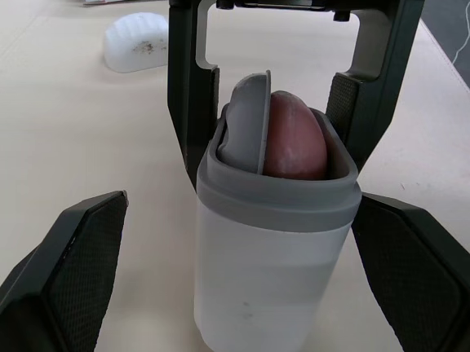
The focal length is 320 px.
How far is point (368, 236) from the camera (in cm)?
8.6
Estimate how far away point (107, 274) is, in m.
0.08
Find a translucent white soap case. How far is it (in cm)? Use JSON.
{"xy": [135, 44], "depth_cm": 23.3}
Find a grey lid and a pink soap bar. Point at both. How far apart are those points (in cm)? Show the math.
Grey lid: pixel (246, 119), depth ≈ 8.1 cm
Pink soap bar: pixel (294, 136), depth ≈ 8.0 cm
Offset across the image ≈ 1.3 cm
Depth offset = 8.1 − 8.0 = 0.1 cm
Straight-line distance = √(offset across the image² + depth offset²) = √(1.3² + 0.1²) = 1.3 cm
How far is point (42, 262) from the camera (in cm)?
6.1
